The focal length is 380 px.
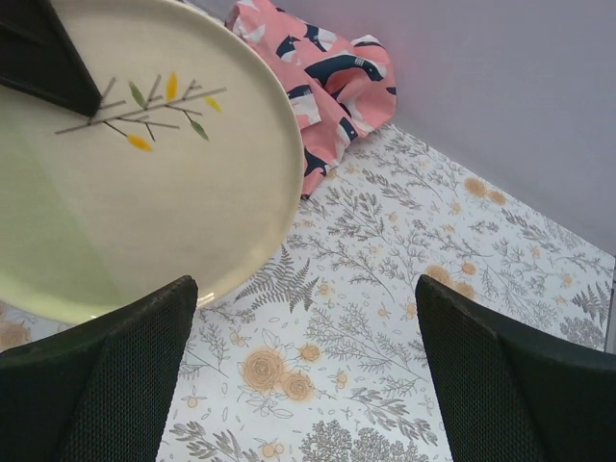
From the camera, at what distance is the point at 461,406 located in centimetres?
10.3

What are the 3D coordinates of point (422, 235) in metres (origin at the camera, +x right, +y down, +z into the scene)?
(0.165, 0.000, 0.549)

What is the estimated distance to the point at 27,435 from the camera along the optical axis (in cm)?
6.2

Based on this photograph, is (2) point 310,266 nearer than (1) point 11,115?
No

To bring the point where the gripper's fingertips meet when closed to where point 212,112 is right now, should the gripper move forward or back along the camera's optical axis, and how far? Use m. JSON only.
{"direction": "forward", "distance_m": 0.077}

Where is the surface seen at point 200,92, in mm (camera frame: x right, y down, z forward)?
(-62, -82, 218)

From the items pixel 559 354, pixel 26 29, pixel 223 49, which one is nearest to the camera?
pixel 559 354

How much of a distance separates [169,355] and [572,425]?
105mm

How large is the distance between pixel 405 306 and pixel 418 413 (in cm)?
12.5

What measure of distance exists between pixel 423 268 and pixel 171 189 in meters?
0.384

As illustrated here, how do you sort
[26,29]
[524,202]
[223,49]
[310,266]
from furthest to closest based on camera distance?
[524,202], [310,266], [223,49], [26,29]

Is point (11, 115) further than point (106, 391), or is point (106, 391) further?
point (11, 115)

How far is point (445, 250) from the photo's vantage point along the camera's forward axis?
0.544 meters

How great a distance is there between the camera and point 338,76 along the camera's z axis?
0.524 metres

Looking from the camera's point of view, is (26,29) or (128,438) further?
(26,29)

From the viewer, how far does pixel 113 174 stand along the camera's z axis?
212 millimetres

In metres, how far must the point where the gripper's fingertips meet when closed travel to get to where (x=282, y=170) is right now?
0.133

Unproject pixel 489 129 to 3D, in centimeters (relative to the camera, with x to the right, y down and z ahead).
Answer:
(28.9, -16.9, 59.9)

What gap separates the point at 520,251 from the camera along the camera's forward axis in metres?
0.574

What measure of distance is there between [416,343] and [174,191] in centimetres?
35.1

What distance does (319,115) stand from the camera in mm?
537

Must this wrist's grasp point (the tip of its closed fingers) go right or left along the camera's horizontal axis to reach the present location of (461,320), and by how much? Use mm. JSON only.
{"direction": "right", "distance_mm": 43}

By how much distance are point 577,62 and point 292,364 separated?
1.705 feet

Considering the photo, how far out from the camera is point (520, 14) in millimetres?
479

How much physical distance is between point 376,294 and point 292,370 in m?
0.146

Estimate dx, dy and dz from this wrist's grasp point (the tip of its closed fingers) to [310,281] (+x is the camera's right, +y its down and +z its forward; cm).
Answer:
(0.4, 3.9, 32.4)

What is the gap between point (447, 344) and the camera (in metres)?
0.113
